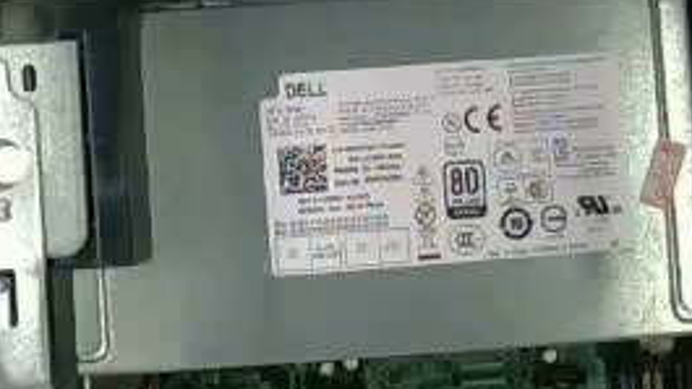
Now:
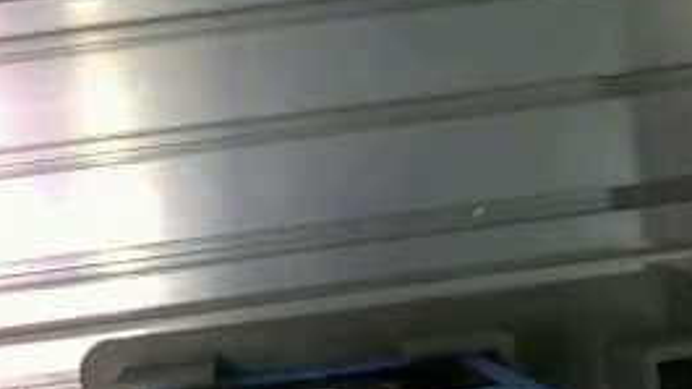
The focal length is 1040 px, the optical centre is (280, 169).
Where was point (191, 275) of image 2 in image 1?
out of view
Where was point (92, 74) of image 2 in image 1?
out of view
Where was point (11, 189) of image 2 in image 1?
out of view
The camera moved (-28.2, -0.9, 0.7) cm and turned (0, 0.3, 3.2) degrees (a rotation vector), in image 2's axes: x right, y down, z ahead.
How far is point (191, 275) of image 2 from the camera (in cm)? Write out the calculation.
Match in image 1: out of view, so can't triangulate
Estimated depth ≈ 36.1 cm
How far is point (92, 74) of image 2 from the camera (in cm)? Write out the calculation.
Match in image 1: out of view, so can't triangulate
Estimated depth ≈ 36.4 cm
